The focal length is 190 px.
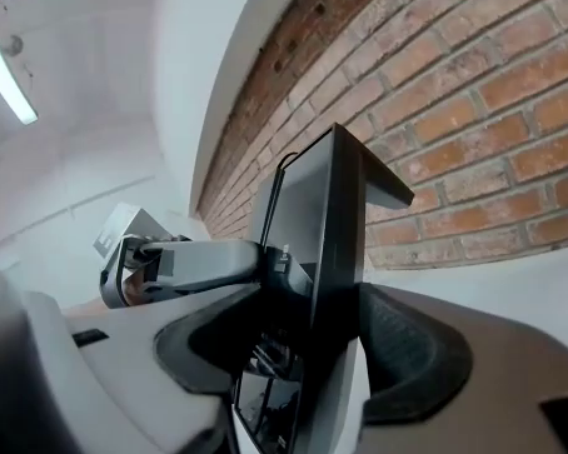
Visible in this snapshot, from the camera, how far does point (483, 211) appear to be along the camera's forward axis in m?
0.22

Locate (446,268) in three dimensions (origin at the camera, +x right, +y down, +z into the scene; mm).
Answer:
(331, 101, 314)

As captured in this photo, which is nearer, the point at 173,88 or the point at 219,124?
the point at 219,124

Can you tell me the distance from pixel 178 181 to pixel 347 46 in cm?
207.0

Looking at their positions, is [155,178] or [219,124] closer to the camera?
[219,124]

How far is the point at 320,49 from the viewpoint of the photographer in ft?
0.99

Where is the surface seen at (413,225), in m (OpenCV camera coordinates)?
(0.266, 0.006, 0.341)

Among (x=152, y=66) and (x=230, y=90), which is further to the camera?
(x=152, y=66)

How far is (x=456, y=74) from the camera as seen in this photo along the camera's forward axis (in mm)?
155

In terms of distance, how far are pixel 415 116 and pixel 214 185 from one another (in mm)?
1334

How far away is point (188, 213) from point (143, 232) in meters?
2.31

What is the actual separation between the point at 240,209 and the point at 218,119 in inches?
21.31

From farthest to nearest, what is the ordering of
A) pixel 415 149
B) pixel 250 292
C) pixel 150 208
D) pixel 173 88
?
pixel 150 208 → pixel 173 88 → pixel 415 149 → pixel 250 292

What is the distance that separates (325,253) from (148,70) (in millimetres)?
2986

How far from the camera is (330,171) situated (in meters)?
0.10

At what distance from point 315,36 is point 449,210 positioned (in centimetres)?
47.3

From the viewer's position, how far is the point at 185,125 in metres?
0.85

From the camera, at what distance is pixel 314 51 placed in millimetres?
316

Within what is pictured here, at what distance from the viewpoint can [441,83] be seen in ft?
0.59

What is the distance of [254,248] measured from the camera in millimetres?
128

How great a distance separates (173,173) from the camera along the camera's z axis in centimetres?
202.8

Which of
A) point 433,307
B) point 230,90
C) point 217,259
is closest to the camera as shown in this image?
point 433,307

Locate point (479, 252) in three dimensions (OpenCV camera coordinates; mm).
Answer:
(356, 65, 247)
